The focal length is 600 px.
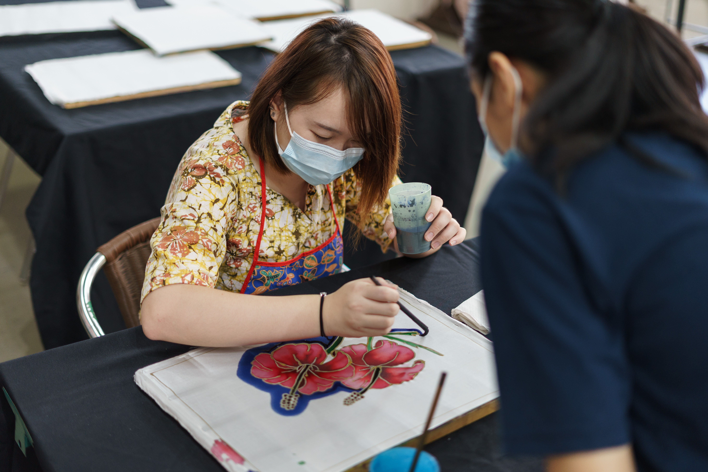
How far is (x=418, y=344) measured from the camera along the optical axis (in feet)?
3.06

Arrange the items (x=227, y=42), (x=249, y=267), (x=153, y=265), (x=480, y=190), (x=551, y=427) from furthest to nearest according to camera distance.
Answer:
(x=480, y=190)
(x=227, y=42)
(x=249, y=267)
(x=153, y=265)
(x=551, y=427)

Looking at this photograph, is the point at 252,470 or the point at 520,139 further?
the point at 252,470

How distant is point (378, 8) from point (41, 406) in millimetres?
4676

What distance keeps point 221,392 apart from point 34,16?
81.2 inches

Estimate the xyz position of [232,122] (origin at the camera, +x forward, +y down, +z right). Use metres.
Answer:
(1.21, -0.23, -0.24)

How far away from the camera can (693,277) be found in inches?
18.4

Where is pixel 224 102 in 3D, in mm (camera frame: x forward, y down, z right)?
(1823, -403, -390)

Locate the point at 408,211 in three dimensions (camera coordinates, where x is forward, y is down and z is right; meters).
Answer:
(1.10, -0.05, 0.10)

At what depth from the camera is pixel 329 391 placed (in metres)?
0.83

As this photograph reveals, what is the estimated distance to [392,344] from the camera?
3.07 feet

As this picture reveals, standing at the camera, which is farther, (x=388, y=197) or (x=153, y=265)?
(x=388, y=197)

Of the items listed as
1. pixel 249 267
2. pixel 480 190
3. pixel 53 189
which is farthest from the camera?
pixel 480 190

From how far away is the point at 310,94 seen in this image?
42.3 inches

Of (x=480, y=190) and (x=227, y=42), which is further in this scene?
(x=480, y=190)

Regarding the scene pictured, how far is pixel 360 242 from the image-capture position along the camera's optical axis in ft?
6.82

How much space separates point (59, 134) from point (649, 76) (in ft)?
4.99

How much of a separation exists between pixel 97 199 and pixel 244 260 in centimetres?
72

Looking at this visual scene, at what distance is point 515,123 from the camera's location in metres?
0.55

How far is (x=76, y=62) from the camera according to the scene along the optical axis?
1.93m

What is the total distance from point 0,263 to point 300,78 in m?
1.98

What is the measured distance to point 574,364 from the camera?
1.49 ft

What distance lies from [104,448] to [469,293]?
66 centimetres
